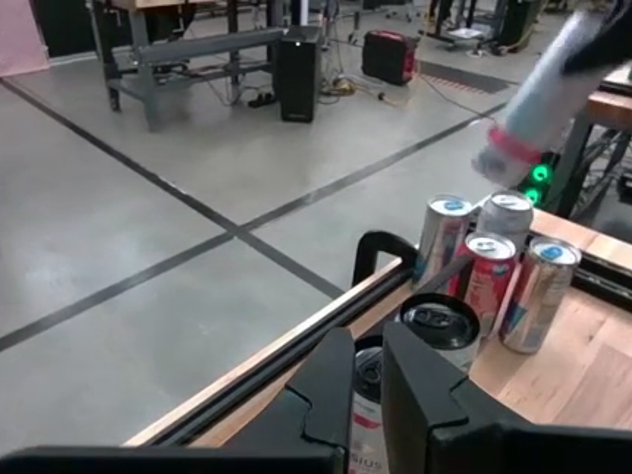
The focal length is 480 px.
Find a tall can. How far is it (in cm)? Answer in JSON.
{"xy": [506, 214], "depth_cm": 56.1}
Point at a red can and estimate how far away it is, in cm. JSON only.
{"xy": [490, 248], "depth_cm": 53.0}
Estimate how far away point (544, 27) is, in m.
5.918
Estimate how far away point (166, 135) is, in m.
3.284
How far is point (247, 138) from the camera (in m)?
3.317
